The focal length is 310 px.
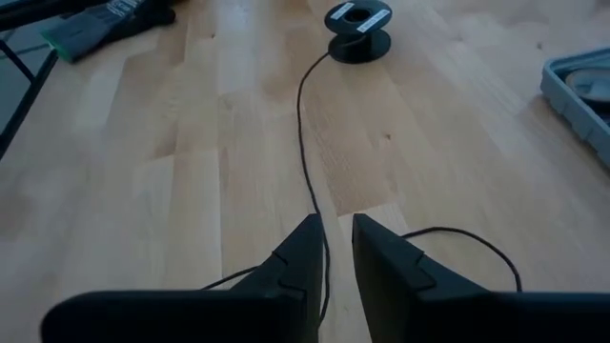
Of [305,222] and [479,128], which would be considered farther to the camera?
[479,128]

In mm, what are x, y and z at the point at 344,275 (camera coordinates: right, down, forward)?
(23, 64, 194)

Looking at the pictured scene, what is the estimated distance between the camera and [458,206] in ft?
0.68

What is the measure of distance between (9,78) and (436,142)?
1.924ft

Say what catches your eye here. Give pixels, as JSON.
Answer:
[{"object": "thin cord", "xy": [327, 263]}]

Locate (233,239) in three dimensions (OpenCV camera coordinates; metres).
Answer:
(-0.054, 0.048, 0.224)

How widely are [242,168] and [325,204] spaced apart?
81 mm

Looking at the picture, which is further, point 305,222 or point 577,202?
point 577,202

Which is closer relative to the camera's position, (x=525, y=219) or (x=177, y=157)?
(x=525, y=219)

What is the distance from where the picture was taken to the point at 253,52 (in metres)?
0.37

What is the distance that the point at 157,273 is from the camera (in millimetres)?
218

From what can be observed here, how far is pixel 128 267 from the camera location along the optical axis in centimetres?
22.5

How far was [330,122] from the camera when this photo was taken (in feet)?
0.91

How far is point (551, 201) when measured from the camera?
19.9 cm

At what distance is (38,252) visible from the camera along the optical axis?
9.72 inches

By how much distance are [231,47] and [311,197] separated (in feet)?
0.82

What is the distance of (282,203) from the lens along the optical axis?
23.4 cm

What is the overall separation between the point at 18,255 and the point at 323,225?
24.8cm
